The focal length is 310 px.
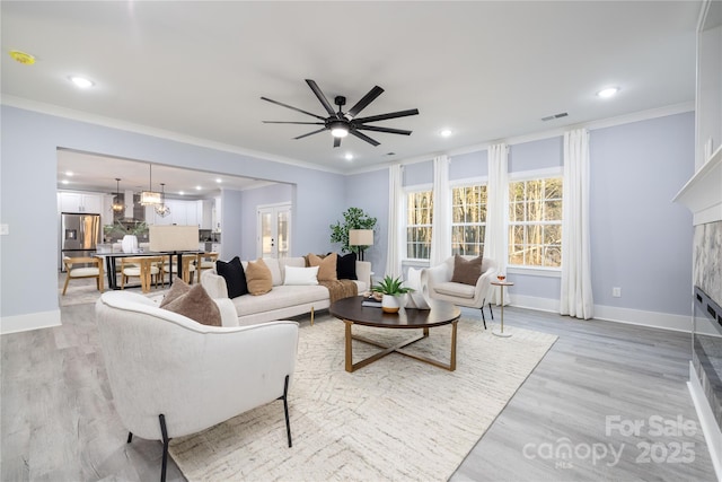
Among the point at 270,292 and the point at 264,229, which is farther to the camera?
the point at 264,229

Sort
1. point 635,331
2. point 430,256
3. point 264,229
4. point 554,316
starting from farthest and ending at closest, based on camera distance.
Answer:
point 264,229 > point 430,256 > point 554,316 > point 635,331

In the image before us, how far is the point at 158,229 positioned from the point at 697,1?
456 centimetres

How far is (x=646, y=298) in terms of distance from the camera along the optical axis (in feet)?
12.9

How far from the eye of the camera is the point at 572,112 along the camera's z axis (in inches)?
154

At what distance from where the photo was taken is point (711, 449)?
165 cm

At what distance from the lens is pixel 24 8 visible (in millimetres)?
2141

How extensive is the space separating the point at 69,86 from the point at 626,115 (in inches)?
262

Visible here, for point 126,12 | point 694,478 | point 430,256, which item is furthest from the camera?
point 430,256

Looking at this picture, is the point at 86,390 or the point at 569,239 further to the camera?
the point at 569,239

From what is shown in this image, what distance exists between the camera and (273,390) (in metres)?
1.69

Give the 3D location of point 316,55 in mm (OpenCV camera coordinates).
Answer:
(-391, -1623, 2678)

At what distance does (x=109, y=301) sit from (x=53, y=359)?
2.40m

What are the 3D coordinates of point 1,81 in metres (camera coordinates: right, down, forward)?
(-3.75, -1.66, 3.19)

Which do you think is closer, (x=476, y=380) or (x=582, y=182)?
(x=476, y=380)

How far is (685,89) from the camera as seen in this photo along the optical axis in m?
3.30

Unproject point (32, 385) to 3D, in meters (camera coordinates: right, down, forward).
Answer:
(-2.51, 1.10, 2.33)

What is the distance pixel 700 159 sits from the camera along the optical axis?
2254 millimetres

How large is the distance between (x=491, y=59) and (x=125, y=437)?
3.88 metres

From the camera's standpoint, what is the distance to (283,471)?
1.50 m

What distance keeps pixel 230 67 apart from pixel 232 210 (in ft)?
24.4

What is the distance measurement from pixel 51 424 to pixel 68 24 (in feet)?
9.24

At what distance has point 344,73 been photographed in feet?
9.73
